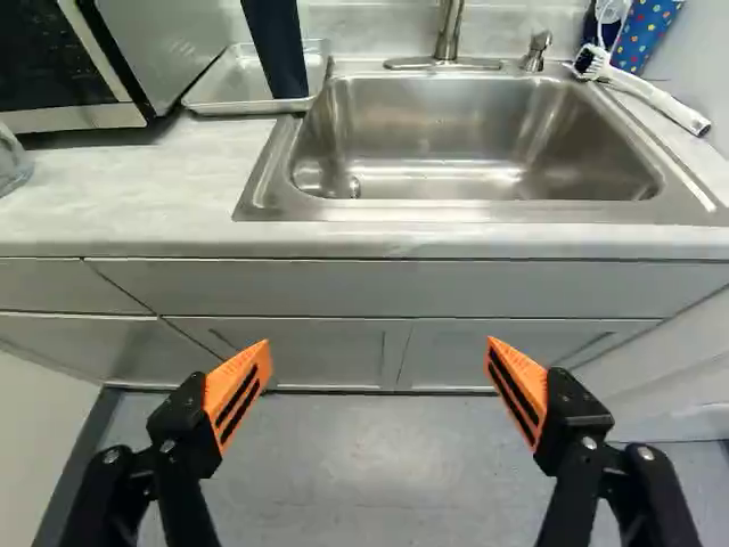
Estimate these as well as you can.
I need the depth offset of the sink near x=472, y=137 relative to the tray near x=221, y=94, please. [cm] Roughly is fine. Leave out the unit.
14
Estimate how far from the lens pixel x=281, y=228 is. [cm] Roughly is fine. Leave out the unit.
33
What's the distance from my viewpoint to pixel x=394, y=234, in cm? Roughly is fine. Leave out the unit.
33
Give an estimate of the distance between the tray near x=221, y=94 and the sink near x=472, y=137. [cm] Roughly is fine. Leave out the unit.
53
quick q: pixel x=505, y=303 under 19 centimetres from the cam? (yes/no)
no
What distance is pixel x=132, y=108 from the camera at, in cm? Roughly is fine. Leave out the unit.
38
Work out whether pixel x=163, y=472 or pixel x=125, y=76 is the more distant one.
pixel x=125, y=76
